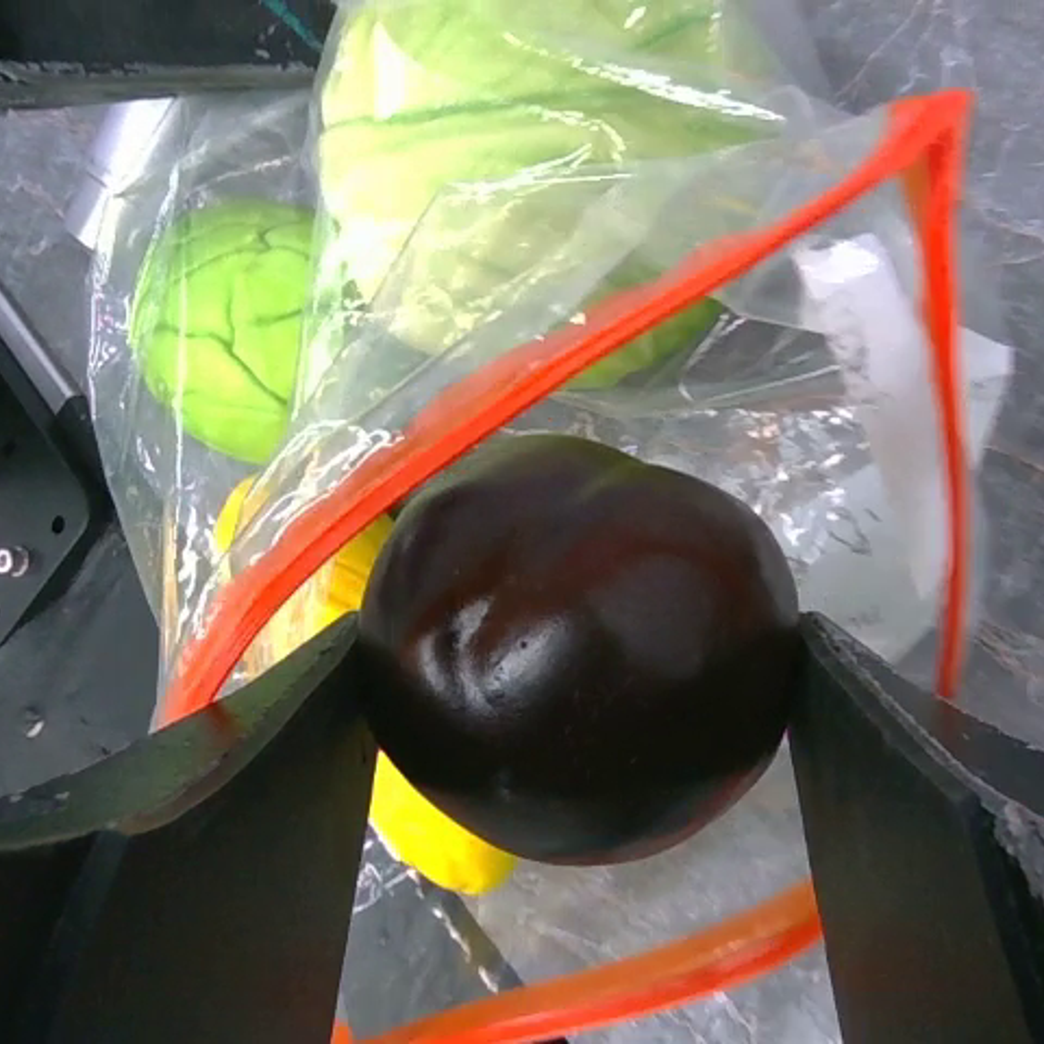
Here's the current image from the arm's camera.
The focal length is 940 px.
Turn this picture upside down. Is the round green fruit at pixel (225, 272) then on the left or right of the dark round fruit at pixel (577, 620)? right
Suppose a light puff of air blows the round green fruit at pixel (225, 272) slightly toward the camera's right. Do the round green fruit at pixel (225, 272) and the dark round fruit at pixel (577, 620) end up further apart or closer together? closer together
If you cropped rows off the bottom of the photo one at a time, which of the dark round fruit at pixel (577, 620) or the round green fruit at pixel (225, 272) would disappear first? the dark round fruit
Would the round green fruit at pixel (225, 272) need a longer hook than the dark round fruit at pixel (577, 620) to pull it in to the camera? yes
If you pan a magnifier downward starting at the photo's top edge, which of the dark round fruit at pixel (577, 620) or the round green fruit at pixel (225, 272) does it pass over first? the round green fruit
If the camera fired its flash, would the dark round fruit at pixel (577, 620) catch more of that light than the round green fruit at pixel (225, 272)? yes
